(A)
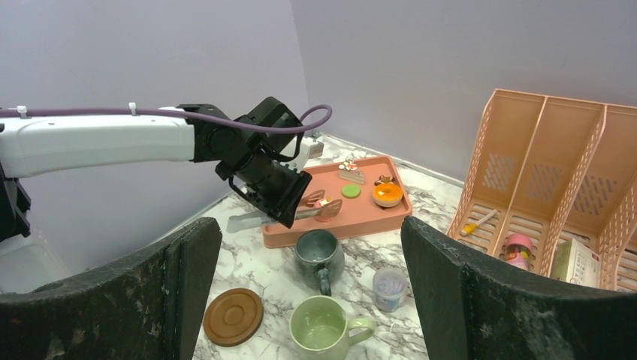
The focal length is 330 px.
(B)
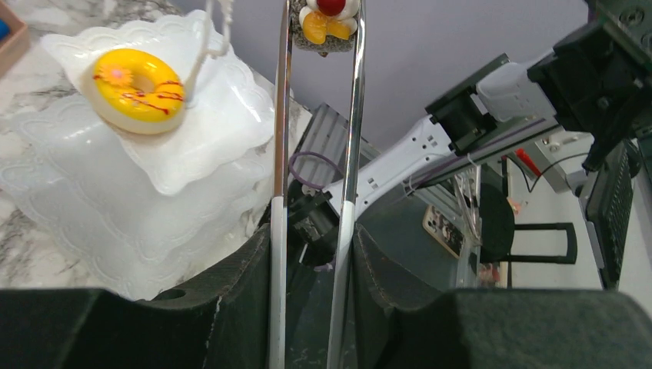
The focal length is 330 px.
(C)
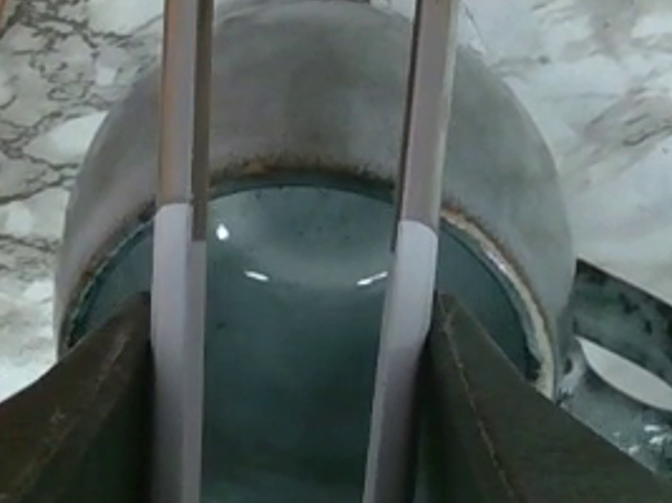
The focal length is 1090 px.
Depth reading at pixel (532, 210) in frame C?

17.9 cm

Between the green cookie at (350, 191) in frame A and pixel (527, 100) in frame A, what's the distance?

40.5 cm

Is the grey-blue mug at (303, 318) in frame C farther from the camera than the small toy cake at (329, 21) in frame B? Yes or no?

yes

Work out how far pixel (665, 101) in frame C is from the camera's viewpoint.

24.0 cm

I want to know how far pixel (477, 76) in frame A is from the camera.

65.1 cm

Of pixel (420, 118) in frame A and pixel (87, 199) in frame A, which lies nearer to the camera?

pixel (87, 199) in frame A

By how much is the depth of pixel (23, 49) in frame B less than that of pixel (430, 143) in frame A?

36.9 cm

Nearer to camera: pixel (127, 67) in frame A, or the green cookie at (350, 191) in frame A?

pixel (127, 67) in frame A

